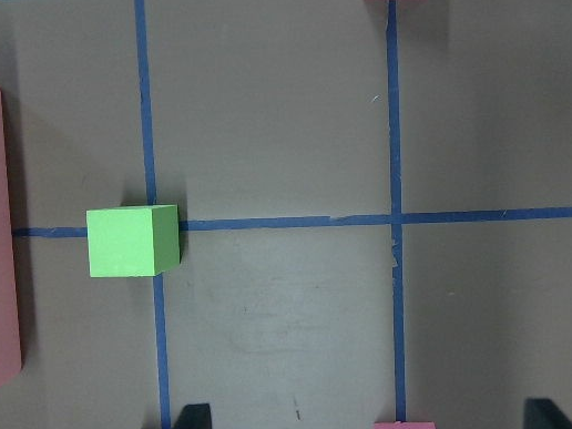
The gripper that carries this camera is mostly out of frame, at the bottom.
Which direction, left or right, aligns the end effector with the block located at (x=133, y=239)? left
